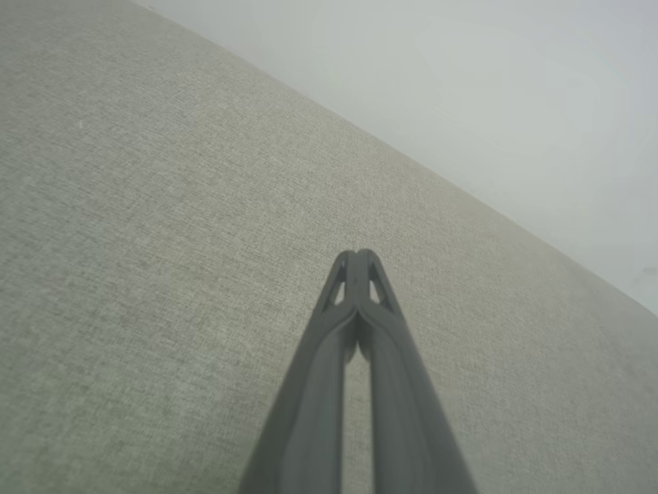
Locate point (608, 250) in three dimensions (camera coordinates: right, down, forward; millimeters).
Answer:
(611, 10, 659)

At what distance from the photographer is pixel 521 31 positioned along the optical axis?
0.456 metres

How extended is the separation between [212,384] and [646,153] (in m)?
0.757

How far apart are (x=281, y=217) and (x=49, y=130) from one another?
141 millimetres

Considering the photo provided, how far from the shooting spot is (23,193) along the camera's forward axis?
0.573 feet

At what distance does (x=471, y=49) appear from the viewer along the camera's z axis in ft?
1.590

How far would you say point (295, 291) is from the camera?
0.674 feet

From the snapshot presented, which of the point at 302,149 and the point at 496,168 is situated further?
the point at 496,168

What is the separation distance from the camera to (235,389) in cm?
16.1

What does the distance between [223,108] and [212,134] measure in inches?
1.83

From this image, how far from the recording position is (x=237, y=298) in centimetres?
18.8

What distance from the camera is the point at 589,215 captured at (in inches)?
24.35

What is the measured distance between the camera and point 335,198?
11.02 inches

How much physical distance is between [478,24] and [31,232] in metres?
0.570

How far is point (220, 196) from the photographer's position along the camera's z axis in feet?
0.742

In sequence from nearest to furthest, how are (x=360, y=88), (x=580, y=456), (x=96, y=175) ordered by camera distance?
(x=96, y=175) < (x=580, y=456) < (x=360, y=88)

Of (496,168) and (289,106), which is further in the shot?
(496,168)

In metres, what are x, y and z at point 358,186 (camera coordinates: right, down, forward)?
(0.028, -0.056, 0.311)

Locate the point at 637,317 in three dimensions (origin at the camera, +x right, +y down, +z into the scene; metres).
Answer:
(0.458, 0.107, 0.443)

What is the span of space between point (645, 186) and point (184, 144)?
77.2cm

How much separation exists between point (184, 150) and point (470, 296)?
247 millimetres

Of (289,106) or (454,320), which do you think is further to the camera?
(289,106)

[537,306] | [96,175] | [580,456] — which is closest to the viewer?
[96,175]
